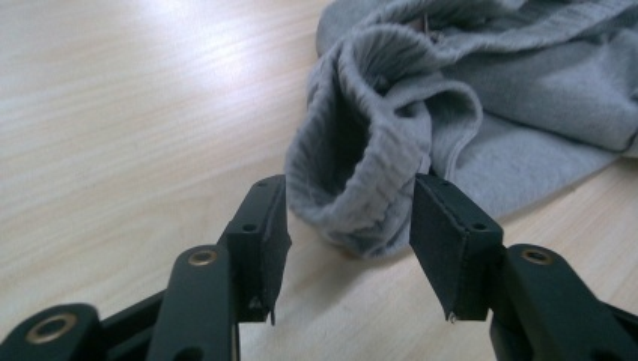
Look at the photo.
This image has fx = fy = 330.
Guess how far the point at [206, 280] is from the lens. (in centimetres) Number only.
6.2
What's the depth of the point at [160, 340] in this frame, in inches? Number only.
1.9
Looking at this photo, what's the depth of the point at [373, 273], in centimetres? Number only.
14.8
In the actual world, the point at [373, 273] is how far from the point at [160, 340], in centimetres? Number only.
11.2
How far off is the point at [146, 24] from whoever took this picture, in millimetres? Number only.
246
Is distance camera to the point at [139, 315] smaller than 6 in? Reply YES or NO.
YES
